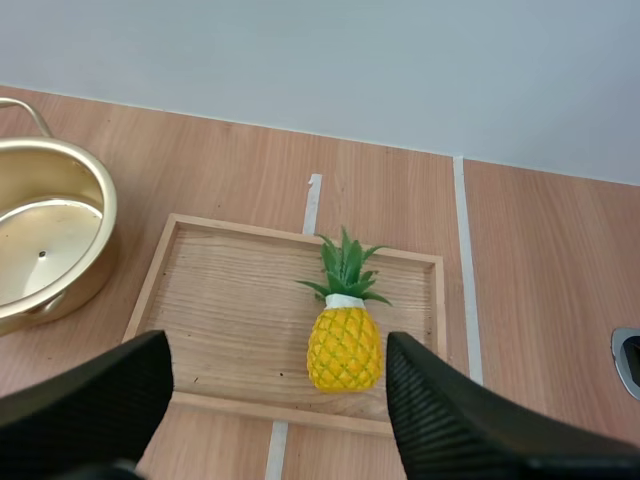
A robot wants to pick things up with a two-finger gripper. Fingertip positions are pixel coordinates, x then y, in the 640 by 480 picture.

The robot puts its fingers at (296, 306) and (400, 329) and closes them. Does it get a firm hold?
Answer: Yes

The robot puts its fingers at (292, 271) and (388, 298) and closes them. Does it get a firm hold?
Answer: Yes

